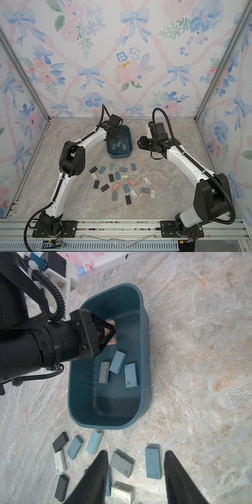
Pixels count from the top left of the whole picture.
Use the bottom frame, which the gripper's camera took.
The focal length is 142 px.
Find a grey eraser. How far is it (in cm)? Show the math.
Position in the image: (122, 464)
Edge pixels: (111, 457), (131, 471)
Size in the image = √((131 - 111)² + (471 - 457)²) = 24 px
Actual size ≈ 4.5 cm
Distance from the camera = focal length · actual size / size in the image = 142 · 4.5 / 24 = 26.6 cm
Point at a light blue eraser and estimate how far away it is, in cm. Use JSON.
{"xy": [130, 375], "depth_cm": 28.5}
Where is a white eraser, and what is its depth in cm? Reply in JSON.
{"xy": [121, 493], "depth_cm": 25.6}
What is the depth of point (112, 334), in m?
0.284
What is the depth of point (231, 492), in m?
0.199
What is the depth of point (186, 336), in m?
0.262
